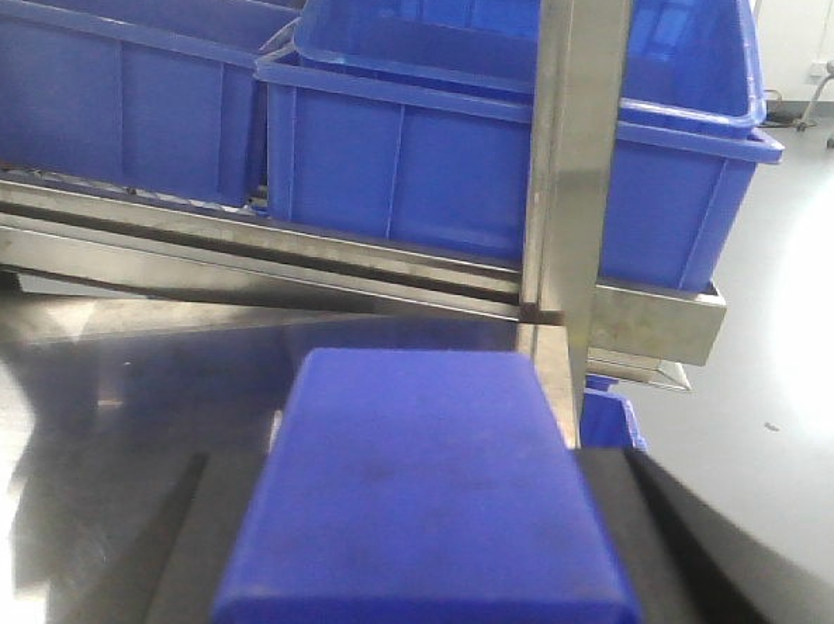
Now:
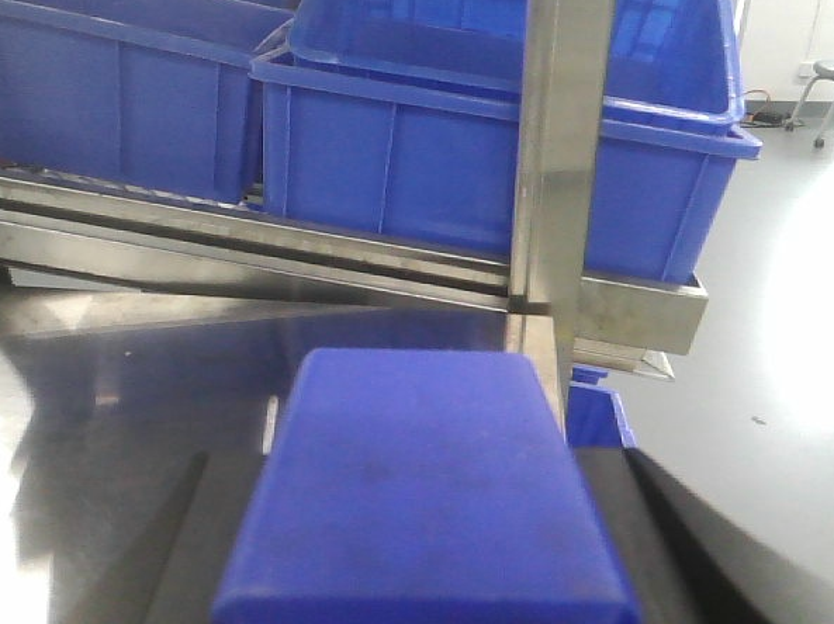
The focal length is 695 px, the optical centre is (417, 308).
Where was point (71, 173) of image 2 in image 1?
[72, 176]
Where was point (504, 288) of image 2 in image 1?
[515, 296]
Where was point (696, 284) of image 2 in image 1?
[714, 292]
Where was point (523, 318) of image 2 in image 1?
[535, 327]
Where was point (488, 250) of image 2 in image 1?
[499, 257]
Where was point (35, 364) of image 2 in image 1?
[34, 374]
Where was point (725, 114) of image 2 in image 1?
[745, 116]
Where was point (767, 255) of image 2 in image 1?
[779, 257]
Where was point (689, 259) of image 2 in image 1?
[707, 266]
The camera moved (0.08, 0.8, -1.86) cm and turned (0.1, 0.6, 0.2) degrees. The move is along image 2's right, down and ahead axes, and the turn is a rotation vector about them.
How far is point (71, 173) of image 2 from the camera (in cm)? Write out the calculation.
Match in image 1: (72, 176)
Lens distortion: small
Without the rotation = (72, 176) rotated by (-0.1, -0.6, -0.2) degrees = (63, 178)
Disparity in x = 63 − 71 = -8 px, too small to triangulate
Estimated depth ≈ 74.0 cm
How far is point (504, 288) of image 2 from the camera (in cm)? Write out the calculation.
Match in image 1: (515, 296)
Lens distortion: small
Without the rotation = (515, 296) rotated by (-0.1, -0.6, -0.2) degrees = (508, 297)
Disparity in y = 297 − 288 = 9 px, too small to triangulate
Estimated depth ≈ 65.9 cm
